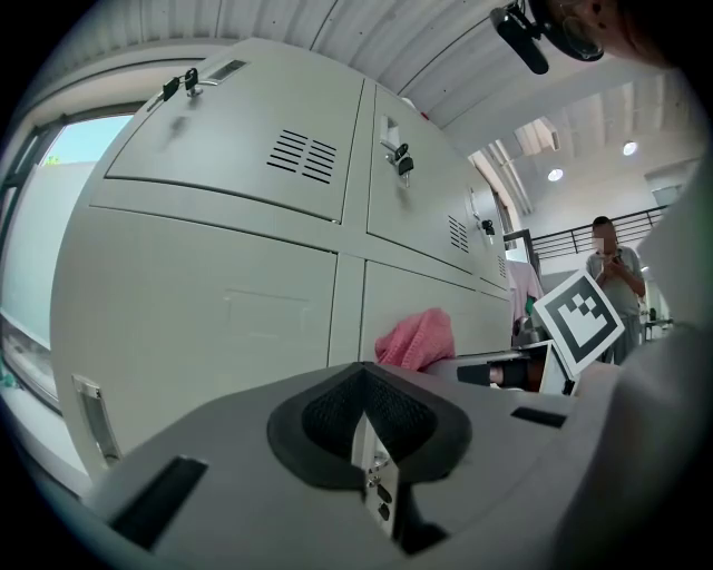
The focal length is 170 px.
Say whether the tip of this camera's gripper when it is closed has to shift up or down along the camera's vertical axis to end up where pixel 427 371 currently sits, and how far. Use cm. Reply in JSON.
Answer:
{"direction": "down", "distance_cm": 4.0}

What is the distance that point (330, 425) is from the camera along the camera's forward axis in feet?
0.228

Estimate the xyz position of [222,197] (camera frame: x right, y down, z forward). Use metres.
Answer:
(-0.113, -0.071, 0.107)

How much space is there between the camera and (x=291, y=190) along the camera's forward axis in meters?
0.139

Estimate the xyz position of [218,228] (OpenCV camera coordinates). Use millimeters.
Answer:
(-109, -43, 105)

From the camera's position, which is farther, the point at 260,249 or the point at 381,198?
the point at 381,198

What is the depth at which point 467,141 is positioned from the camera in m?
0.931

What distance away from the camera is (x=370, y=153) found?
19.8 cm

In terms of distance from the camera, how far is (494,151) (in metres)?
2.493

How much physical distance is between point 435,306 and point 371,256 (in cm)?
12.0

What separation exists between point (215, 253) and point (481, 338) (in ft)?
1.439

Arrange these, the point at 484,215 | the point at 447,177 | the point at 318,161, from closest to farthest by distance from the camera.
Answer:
1. the point at 318,161
2. the point at 447,177
3. the point at 484,215

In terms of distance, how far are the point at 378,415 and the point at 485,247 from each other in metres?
0.452

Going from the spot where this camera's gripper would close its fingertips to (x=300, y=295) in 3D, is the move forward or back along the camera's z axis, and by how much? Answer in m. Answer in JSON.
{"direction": "forward", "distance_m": 0.024}

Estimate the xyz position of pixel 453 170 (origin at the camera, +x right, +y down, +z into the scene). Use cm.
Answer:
(23.9, -28.5, 34.3)

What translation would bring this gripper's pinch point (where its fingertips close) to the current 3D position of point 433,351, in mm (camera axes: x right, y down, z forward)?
(66, 14, 42)

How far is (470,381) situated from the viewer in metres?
0.118

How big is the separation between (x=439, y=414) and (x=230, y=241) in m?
0.167

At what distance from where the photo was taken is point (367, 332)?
162 millimetres

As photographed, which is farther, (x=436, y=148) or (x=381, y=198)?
(x=436, y=148)

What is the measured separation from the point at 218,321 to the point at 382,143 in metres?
0.305

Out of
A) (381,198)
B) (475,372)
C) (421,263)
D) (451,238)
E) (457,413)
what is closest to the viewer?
(457,413)

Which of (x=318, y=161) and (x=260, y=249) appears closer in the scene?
(x=260, y=249)

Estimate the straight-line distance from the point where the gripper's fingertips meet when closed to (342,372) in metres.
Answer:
0.023

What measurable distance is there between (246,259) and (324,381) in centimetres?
10.4

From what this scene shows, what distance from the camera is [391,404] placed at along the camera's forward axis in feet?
0.253

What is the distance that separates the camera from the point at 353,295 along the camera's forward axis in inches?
6.27
